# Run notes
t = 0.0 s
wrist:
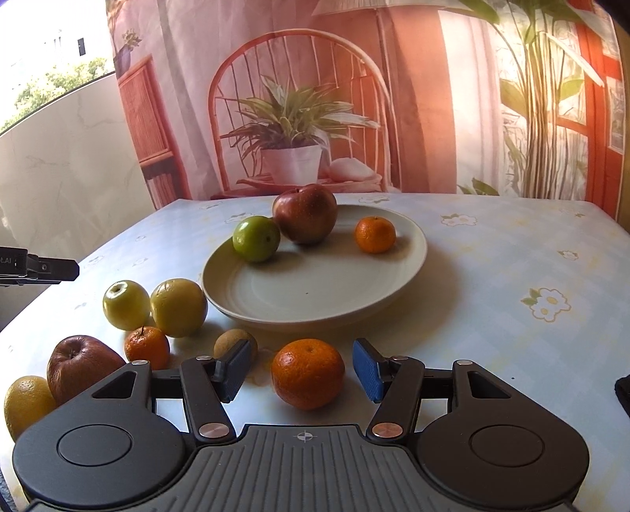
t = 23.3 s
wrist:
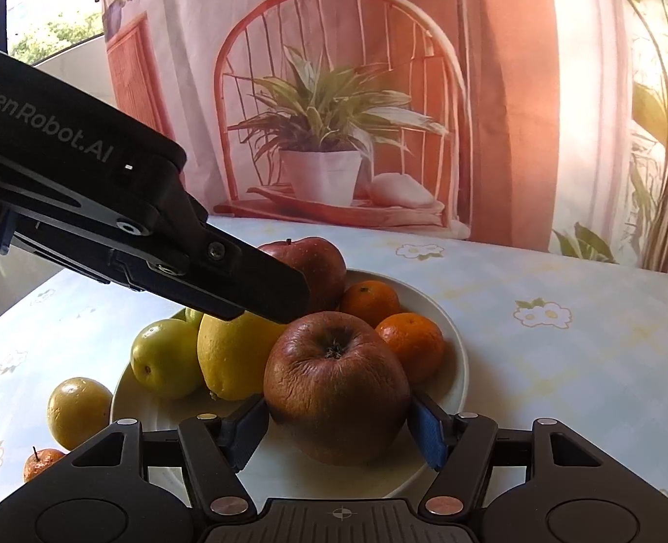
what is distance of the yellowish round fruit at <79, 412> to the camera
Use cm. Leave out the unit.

15.3

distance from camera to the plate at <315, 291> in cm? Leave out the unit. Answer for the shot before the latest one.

24.2

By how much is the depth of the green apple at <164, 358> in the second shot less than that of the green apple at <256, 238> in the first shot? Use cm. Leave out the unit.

10.1

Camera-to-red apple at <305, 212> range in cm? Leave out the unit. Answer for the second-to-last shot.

29.2

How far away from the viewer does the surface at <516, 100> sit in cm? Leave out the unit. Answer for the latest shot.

36.0

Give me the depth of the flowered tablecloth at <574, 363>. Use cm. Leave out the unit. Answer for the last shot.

18.8

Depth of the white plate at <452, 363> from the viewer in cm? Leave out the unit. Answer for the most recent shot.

17.4

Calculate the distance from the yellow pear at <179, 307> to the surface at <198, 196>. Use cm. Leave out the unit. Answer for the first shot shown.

63.4

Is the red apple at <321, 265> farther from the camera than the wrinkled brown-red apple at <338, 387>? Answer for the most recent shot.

Yes

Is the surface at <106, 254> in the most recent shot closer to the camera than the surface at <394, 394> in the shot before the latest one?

No

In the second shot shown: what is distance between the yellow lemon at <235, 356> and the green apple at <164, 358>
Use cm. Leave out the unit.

4.9

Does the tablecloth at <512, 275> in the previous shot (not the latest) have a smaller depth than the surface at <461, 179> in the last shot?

Yes

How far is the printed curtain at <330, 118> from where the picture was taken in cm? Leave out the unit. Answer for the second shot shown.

48.4

